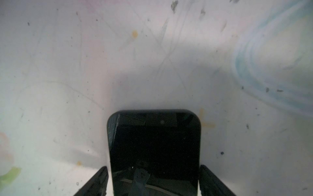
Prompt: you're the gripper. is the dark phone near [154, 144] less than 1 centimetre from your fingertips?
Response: No

